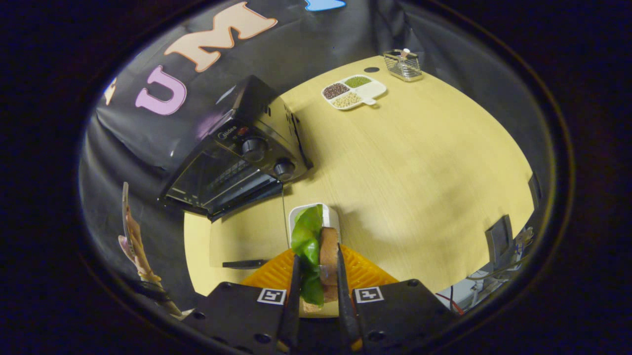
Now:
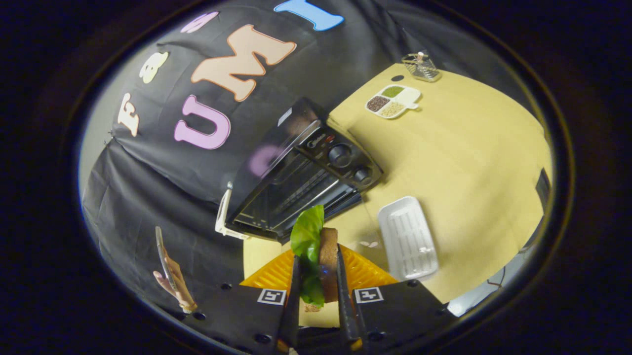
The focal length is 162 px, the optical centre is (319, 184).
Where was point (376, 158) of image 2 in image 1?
[310, 150]
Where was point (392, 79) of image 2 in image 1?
[365, 69]
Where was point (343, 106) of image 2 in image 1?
[304, 86]
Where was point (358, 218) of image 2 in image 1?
[276, 209]
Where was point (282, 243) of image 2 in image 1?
[212, 221]
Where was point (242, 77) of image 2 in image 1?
[209, 49]
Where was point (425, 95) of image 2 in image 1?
[391, 93]
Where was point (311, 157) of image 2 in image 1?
[224, 146]
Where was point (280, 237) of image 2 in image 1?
[211, 214]
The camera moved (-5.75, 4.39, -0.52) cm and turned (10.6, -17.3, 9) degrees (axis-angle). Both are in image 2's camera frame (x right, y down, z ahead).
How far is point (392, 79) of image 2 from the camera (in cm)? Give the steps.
Same point in image 1: (365, 69)
Lens distortion: too large to triangulate
Estimated depth: about 47.4 cm
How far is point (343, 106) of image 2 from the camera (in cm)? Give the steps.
Same point in image 1: (304, 86)
Lens distortion: too large to triangulate
Estimated depth: about 61.0 cm
